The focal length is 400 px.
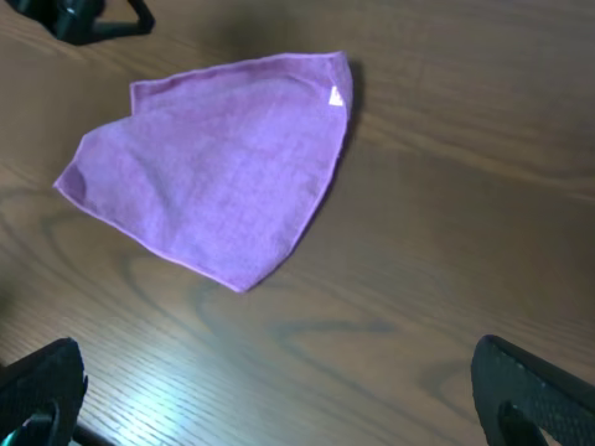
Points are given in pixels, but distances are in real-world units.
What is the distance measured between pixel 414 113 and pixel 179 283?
12.33 inches

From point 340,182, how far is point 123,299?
0.857 ft

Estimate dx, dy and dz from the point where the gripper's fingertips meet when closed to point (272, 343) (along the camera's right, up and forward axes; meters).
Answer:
(-0.018, -0.081, 0.291)

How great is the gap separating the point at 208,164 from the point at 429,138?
243 millimetres

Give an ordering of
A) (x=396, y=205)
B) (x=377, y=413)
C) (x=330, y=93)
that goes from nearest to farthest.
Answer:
(x=377, y=413), (x=396, y=205), (x=330, y=93)

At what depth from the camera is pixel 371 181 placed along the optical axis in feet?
1.403

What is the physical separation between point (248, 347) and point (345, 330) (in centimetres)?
9.4

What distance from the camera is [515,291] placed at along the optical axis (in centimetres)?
37.9

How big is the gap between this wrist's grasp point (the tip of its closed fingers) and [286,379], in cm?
30.1

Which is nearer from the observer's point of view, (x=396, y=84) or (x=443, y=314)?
(x=443, y=314)

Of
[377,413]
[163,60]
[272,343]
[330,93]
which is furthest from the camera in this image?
[163,60]

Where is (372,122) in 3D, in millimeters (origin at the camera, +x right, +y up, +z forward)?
(82, 112, 450)

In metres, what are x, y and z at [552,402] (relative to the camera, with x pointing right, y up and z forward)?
(0.044, -0.031, 0.071)

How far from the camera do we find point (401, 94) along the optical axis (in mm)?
457

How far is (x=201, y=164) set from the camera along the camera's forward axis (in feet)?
1.494

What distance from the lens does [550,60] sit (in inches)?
17.77

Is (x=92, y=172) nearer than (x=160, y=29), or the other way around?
(x=92, y=172)

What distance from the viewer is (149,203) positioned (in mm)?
445

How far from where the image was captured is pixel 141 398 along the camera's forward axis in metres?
0.381

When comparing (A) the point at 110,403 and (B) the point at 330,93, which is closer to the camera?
(A) the point at 110,403

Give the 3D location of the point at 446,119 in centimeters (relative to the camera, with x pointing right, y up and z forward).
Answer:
(16.0, 11.1, 44.2)

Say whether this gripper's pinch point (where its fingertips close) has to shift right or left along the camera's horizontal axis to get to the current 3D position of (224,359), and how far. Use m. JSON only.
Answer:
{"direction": "left", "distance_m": 0.064}

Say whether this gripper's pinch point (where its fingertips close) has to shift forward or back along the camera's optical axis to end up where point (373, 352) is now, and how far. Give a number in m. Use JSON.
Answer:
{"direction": "forward", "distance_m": 0.279}

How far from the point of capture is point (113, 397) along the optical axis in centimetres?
38.4

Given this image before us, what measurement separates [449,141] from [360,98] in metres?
0.109

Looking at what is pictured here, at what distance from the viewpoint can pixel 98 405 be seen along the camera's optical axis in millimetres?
383

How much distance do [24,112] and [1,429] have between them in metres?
0.575
